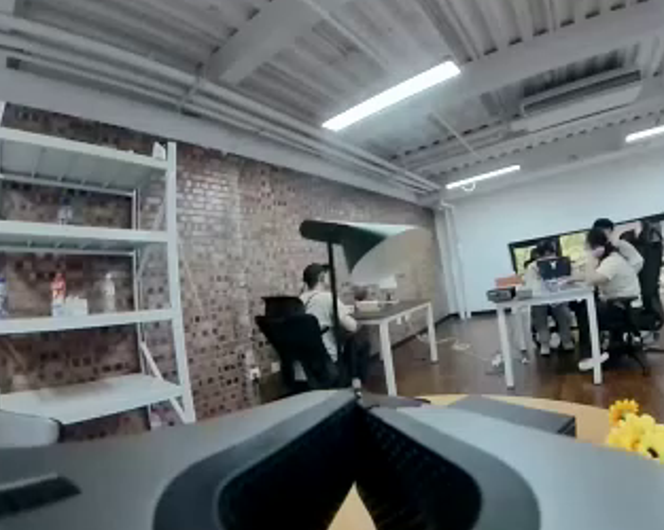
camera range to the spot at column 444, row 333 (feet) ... 16.2
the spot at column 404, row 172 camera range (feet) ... 15.3
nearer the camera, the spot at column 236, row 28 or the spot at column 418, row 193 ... spot at column 236, row 28
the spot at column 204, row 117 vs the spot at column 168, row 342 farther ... spot at column 204, row 117
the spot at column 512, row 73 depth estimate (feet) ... 8.0
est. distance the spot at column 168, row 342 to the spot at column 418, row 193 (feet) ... 16.1
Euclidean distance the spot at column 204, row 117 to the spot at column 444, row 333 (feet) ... 14.7
